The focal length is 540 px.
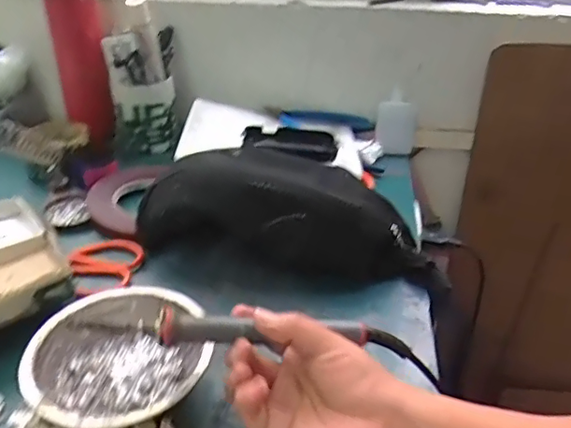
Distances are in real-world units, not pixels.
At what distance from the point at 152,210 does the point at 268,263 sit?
4.74 inches

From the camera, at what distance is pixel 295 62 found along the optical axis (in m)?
0.728

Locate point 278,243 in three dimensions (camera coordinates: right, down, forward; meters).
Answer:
(-0.006, 0.028, 0.508)

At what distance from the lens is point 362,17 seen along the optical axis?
65.3 cm

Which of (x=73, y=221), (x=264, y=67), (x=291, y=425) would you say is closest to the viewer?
(x=291, y=425)

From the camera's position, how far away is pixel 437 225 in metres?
0.760

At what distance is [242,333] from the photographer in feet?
1.156

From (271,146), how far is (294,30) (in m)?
0.179

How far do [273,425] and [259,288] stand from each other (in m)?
0.187

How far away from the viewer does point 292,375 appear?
1.194 feet

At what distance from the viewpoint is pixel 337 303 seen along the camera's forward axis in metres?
0.500

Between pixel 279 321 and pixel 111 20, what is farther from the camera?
pixel 111 20

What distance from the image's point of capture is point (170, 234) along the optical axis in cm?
50.9

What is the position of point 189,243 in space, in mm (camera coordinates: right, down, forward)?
(-92, 28, 509)

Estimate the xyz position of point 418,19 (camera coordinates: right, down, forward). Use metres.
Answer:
(0.157, -0.231, 0.638)

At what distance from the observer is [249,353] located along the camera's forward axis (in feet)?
1.134

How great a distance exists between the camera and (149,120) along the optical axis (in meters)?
0.695

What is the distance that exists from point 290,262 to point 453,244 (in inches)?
10.52

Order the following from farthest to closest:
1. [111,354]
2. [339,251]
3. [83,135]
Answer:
[83,135], [339,251], [111,354]

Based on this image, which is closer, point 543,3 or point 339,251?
point 339,251

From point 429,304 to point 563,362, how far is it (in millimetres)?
572

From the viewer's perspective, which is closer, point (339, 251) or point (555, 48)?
point (339, 251)

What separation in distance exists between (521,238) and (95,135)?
2.034 ft
